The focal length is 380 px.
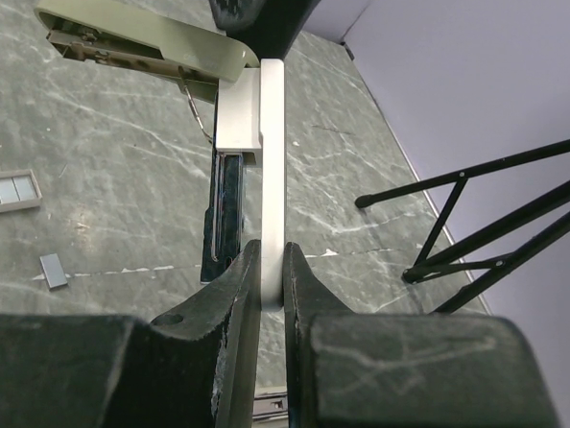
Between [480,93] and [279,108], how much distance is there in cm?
62.3

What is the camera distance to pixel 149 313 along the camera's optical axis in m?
0.32

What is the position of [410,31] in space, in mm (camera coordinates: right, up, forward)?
(253, 369, 748)

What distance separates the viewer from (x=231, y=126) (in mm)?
151

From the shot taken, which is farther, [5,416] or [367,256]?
[367,256]

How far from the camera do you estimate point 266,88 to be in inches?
5.96

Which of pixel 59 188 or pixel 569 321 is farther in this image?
pixel 569 321

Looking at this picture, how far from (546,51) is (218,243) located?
0.65m

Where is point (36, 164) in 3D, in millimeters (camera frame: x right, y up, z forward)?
(-220, 44, 331)

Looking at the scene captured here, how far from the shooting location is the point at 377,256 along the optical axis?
525 millimetres

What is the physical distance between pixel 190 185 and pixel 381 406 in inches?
15.79

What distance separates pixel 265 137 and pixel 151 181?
0.899 feet

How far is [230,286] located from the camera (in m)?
0.10

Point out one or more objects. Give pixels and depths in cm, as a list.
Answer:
- stapler [272,170]: 14.4 cm

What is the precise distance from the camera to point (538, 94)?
573 mm

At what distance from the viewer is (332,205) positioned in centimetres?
52.9

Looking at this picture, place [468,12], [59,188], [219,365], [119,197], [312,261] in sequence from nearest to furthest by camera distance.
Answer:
[219,365] < [59,188] < [119,197] < [312,261] < [468,12]

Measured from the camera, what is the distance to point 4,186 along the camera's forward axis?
0.993ft
